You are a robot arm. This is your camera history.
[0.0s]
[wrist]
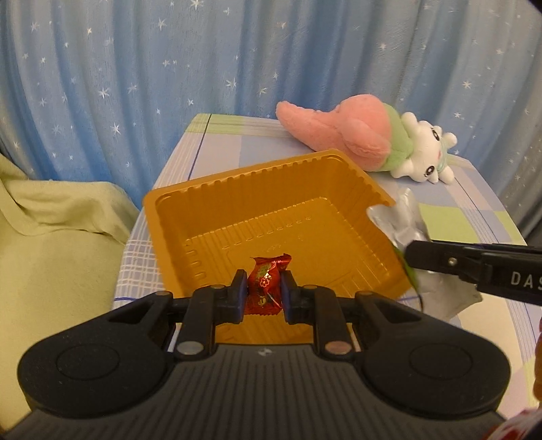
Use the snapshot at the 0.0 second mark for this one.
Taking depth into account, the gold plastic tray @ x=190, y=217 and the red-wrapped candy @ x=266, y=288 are 17.5 cm apart.
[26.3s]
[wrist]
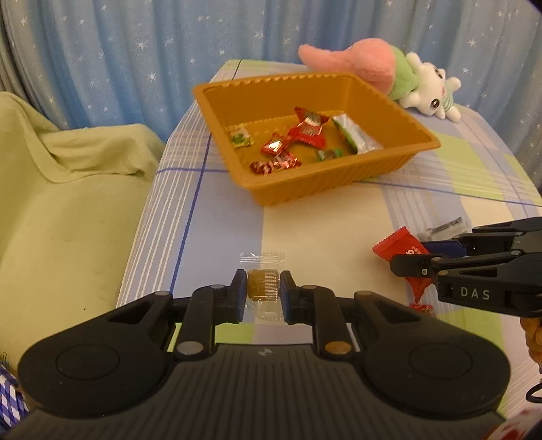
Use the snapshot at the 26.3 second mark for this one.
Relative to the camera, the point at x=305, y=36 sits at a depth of 56.1 cm.
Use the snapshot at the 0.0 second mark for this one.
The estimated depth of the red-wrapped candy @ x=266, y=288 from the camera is 14.1 cm.
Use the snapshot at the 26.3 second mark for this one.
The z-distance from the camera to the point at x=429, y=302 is 20.7 cm.
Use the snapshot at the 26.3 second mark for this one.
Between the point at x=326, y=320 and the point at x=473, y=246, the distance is 18.3 cm.
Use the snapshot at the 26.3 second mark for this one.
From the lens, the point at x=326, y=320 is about 7.5 cm away.
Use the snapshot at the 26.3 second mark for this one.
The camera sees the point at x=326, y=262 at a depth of 23.4 cm.
